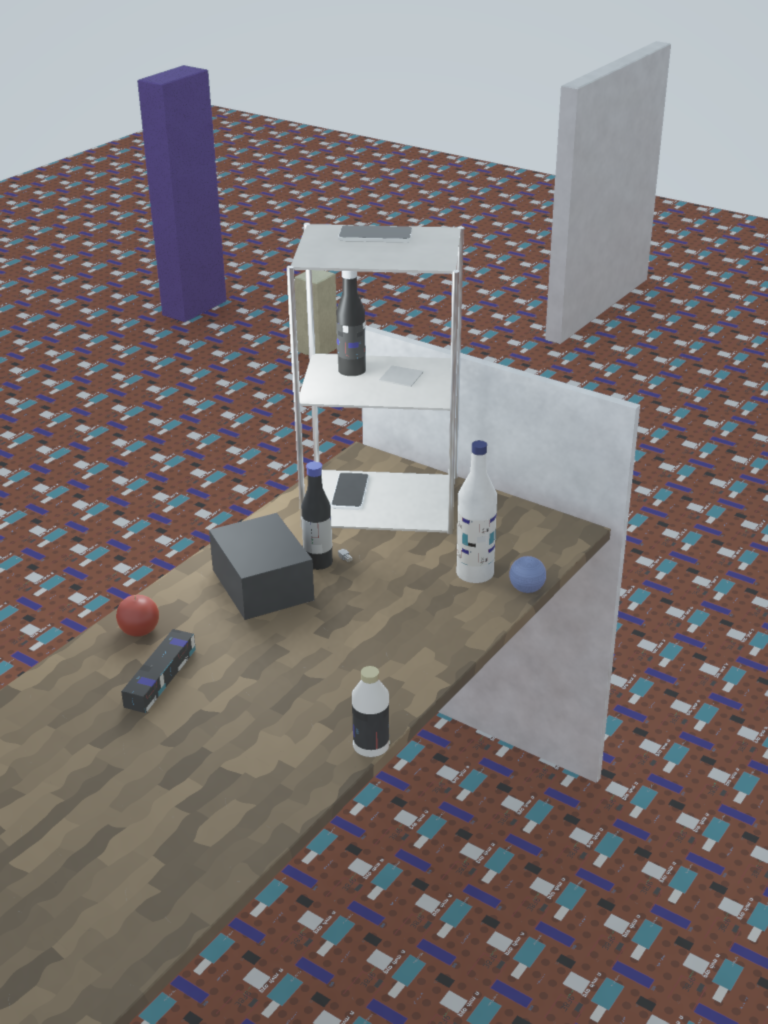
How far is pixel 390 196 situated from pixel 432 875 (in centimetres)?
457.2

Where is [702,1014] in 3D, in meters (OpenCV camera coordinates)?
(0.653, 1.030, 2.734)

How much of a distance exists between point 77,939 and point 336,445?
2917 mm

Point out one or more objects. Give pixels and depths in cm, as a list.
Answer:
- box (261, 565): 257.8 cm
- tile (401, 376): 280.2 cm

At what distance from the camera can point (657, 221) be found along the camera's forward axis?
656.2cm

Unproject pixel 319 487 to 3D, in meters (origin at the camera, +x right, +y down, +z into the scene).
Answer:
(-0.128, -0.049, 2.651)

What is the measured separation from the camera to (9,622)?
3.87 meters

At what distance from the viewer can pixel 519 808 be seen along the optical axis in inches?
127.07

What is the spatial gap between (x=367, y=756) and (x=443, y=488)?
2.868 ft

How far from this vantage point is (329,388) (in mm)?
2766

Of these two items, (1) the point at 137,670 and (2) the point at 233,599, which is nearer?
(1) the point at 137,670

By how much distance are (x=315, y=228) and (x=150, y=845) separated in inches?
50.70

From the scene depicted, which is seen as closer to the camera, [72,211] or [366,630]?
[366,630]

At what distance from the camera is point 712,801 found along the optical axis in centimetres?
324.1

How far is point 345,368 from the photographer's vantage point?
2.80m

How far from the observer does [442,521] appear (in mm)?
2876

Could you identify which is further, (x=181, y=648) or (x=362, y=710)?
(x=181, y=648)

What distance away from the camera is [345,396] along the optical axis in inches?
107.68
